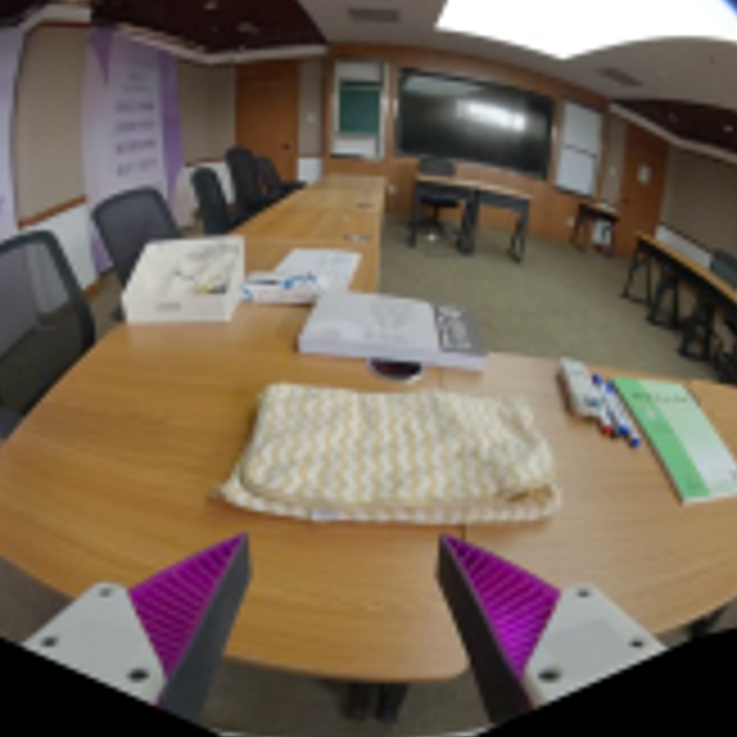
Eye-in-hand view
1. What depth would a depth sensor at the camera report for the point at 255,680? A rough figure will do.
About 0.74 m.
2. State how much farther from the camera the point at 47,183 is than the point at 382,418. A rough figure will do.
1.48 m, approximately.
3. How far from the camera would you say the point at 590,196 is? A rough figure will do.
Depth: 5.03 m.
4. Relative to the camera, is the point at 458,259 nearer than the point at 391,603?
No.
5. Is the point at 165,400 less than 0.3 m from the camera?
No.
6. Give an estimate of the distance between the point at 165,400 and the point at 382,418. A rough figure will do.
Close to 0.29 m.
